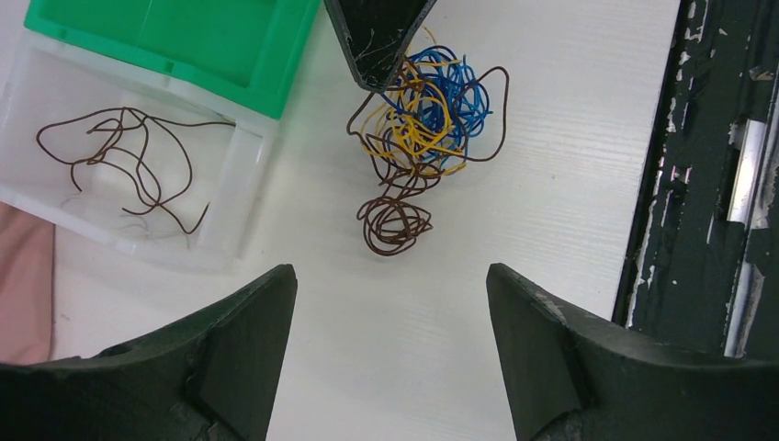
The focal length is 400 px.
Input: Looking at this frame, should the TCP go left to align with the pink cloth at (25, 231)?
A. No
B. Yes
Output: B. Yes
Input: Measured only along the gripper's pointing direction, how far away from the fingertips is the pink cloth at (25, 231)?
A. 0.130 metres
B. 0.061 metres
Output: A. 0.130 metres
